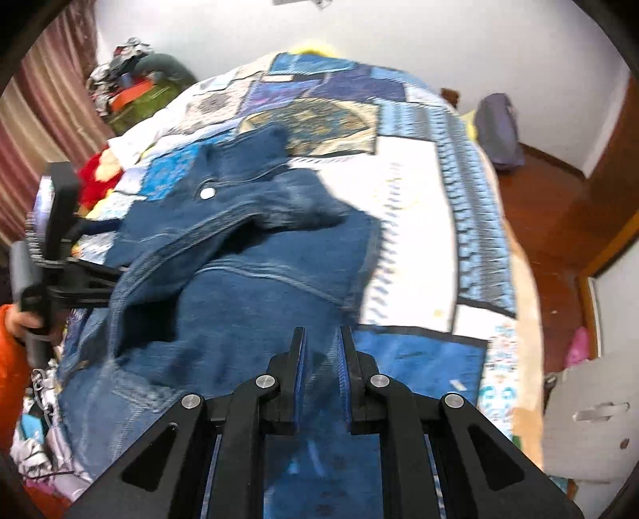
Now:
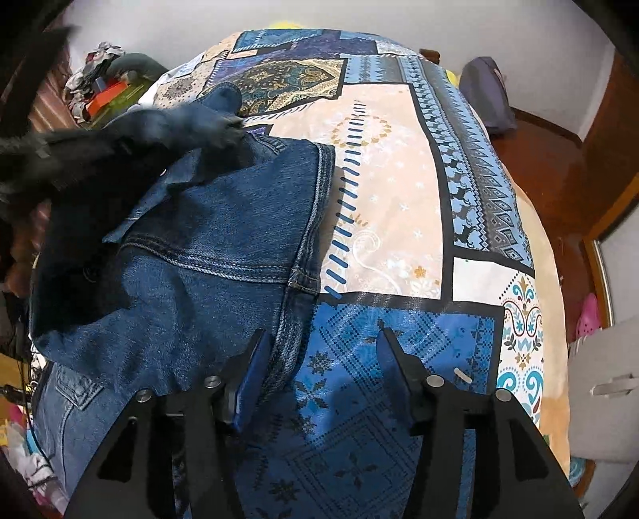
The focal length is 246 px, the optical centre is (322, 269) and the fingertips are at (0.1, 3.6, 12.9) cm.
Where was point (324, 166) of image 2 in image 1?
[373, 232]
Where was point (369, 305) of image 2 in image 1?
[399, 333]
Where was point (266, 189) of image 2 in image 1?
[331, 239]
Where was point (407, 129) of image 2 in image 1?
[432, 195]
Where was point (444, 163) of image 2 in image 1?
[459, 230]
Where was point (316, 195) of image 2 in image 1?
[366, 252]
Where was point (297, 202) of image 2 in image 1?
[353, 255]
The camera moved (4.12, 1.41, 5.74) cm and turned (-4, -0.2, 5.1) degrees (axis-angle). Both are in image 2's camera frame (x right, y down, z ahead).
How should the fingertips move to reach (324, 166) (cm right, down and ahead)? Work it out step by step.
Same point in image 1: (373, 232)
Lens distortion: small
Without the rotation = (373, 232) rotated by (4, 0.2, -5.1) degrees = (370, 210)
Shift in x = 370 − 324 = 46 px
Pixels from centre = 370 − 322 = 48 px
Depth = (focal length × move right − pixels from centre × move ahead) ÷ shift = (246 × 4.12 − 48 × 5.74) ÷ 46 = (1013.52 − 275.52) ÷ 46 = 738 ÷ 46 = 16.0 cm
Right of the camera ≈ 0.1 cm
Down from the camera ≈ -7.1 cm
Offset = (right, down, depth) − fingertips = (0.1, -7.1, 16.0) − (0.1, 3.6, 12.9) = (0.0, -10.7, 3.1) cm
Is that point where the fingertips would close? no
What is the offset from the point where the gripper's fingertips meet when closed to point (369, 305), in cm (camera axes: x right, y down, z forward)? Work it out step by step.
Same point in image 1: (399, 333)
Lens distortion: too large to triangulate
Depth ≈ 13.1 cm
Right of the camera = (x − centre x) × depth ÷ focal length = (369 − 322) × 13.1 ÷ 246 = 2.5 cm
Down from the camera = (y − centre y) × depth ÷ focal length = (305 − 269) × 13.1 ÷ 246 = 1.9 cm
Offset = (right, down, depth) − fingertips = (2.5, 1.9, 13.1) − (0.1, 3.6, 12.9) = (2.4, -1.7, 0.2) cm
Is that point where the fingertips would close? maybe
